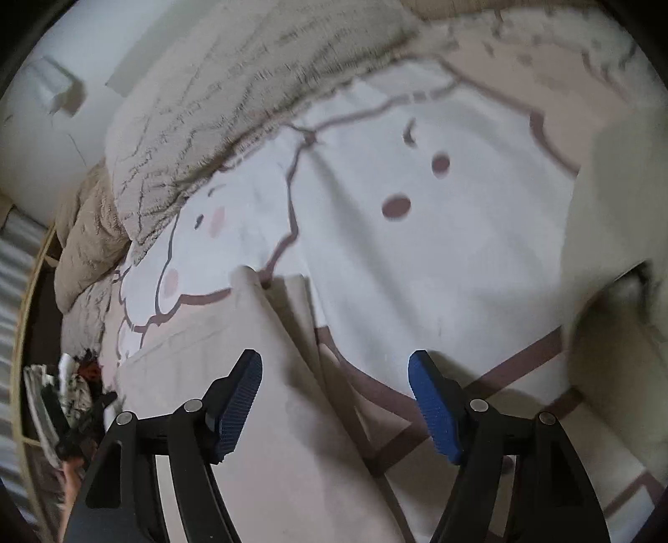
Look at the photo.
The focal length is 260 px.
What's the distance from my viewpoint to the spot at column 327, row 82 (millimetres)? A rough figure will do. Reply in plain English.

The camera sees the spot at column 327, row 82 at a depth of 254 millimetres.

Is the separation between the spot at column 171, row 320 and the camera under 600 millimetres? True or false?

true

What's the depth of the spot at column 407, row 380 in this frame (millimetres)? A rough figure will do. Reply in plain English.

The distance between the lens and the spot at column 407, row 380 is 123 millimetres.

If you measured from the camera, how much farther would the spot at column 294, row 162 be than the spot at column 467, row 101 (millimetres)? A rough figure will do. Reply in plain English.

Relative to the spot at column 467, row 101, the spot at column 294, row 162 is further back by 80 millimetres.

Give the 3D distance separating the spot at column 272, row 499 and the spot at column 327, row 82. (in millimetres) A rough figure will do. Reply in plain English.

The spot at column 272, row 499 and the spot at column 327, row 82 sit about 433 millimetres from each other.

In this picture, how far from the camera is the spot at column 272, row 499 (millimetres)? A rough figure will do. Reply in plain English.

In this image, the depth of the spot at column 272, row 499 is roughly 131 millimetres.

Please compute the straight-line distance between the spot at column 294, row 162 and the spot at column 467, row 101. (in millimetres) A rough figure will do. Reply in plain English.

The actual distance between the spot at column 294, row 162 and the spot at column 467, row 101 is close to 177 millimetres.

